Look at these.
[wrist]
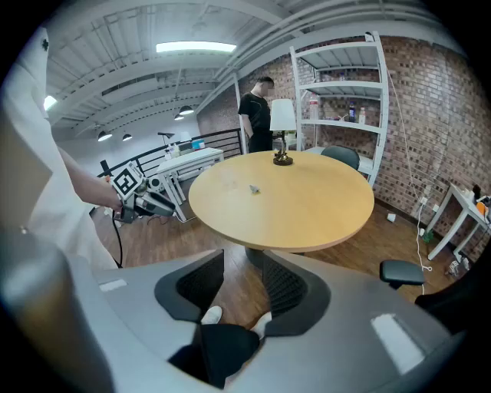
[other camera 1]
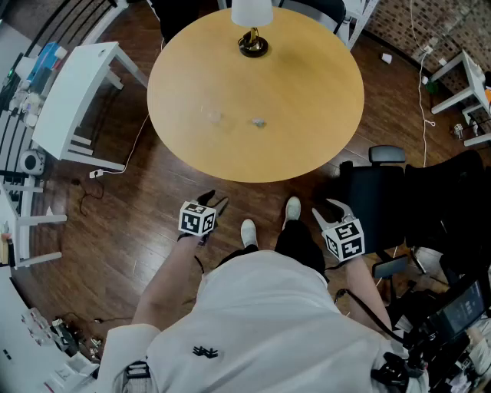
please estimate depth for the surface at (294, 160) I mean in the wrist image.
Roughly 77 cm from the viewpoint.
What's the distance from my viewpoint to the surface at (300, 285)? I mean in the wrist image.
About 5 cm.
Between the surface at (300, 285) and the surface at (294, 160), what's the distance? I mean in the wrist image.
Estimated: 84 cm.
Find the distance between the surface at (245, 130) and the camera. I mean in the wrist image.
Estimated at 135 cm.
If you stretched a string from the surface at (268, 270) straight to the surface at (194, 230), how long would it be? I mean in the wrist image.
The distance is about 148 cm.
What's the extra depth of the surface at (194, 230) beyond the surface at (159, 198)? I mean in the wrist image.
The surface at (194, 230) sits 104 cm further back.
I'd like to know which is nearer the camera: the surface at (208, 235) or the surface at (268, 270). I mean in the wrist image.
The surface at (268, 270), by the look of it.
